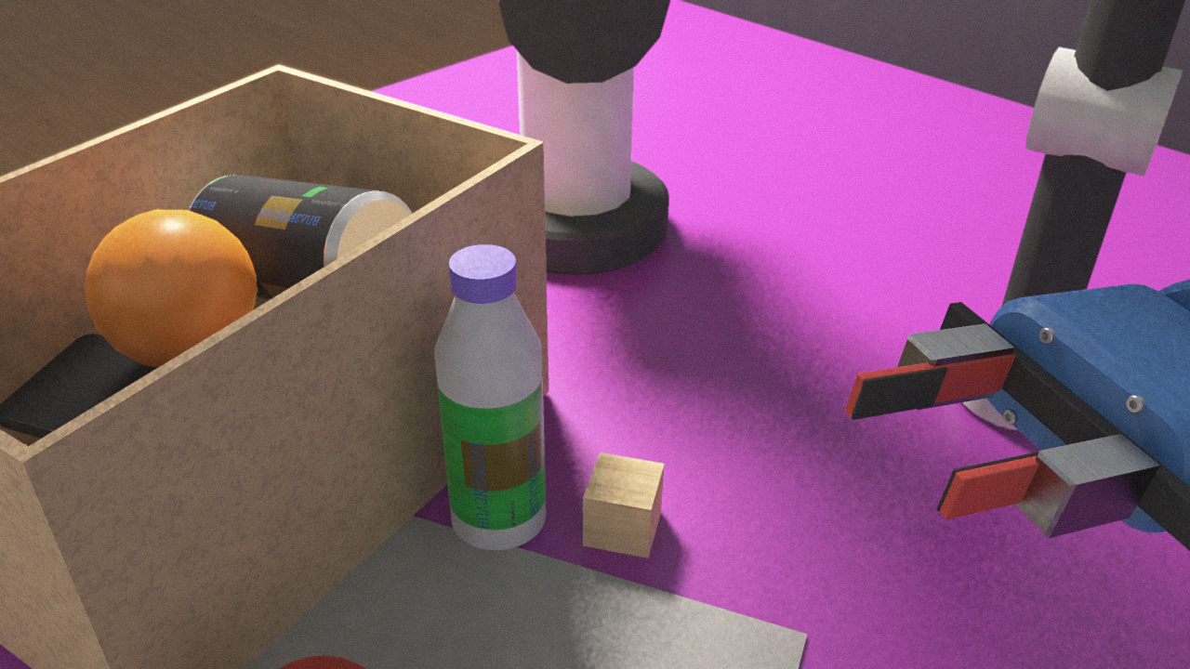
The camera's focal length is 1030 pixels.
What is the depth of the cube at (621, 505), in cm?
53.1
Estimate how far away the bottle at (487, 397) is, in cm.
48.5
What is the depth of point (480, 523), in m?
0.53
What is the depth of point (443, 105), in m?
1.02
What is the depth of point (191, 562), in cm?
42.5
